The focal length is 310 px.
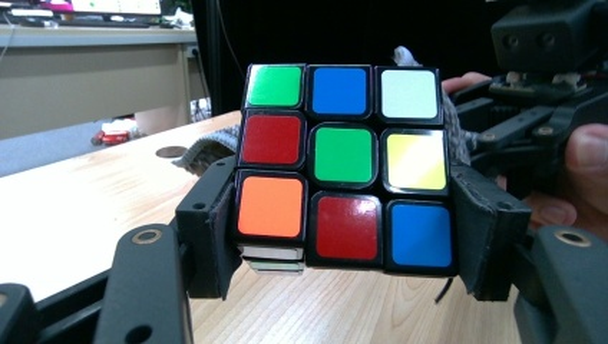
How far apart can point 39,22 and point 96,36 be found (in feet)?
0.63

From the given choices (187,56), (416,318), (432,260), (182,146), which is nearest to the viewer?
(432,260)

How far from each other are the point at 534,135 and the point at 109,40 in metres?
1.72

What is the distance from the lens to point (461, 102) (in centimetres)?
20.5

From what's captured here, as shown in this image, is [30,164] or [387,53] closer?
[387,53]

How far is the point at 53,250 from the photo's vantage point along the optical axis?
0.28 metres

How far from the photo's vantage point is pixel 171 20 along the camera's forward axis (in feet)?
6.39

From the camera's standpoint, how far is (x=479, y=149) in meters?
0.14

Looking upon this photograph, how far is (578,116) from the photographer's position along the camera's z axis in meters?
0.14

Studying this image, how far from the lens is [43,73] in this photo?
1.26 meters

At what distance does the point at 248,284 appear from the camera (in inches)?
10.23

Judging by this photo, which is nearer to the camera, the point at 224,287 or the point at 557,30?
the point at 224,287

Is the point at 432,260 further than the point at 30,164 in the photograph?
No

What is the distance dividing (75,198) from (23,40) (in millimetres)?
1265

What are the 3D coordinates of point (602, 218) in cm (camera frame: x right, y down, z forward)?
(15.3, 2.4, 15.8)

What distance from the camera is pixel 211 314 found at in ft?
0.76

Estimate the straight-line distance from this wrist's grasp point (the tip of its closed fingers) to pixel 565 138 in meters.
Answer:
0.12

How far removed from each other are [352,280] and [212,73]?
143.5 cm

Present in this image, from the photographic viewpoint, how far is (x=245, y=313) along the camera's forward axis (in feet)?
0.77

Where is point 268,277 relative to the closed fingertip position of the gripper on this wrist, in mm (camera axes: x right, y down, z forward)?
(-40, 89, 157)

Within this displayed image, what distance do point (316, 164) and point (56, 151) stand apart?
2278mm

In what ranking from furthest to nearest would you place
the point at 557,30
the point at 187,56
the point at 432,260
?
the point at 187,56
the point at 557,30
the point at 432,260

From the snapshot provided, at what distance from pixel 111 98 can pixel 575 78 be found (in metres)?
1.76

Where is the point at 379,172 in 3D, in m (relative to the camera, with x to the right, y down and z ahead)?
(0.021, 0.000, 0.088)

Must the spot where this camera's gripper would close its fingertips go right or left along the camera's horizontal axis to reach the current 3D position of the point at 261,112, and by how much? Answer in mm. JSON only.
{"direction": "left", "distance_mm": 22}

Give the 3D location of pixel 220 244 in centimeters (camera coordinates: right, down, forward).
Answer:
(-2.1, 1.8, 7.8)

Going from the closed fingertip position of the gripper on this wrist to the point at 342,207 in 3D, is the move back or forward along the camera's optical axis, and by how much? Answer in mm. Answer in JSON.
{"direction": "back", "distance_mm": 27}
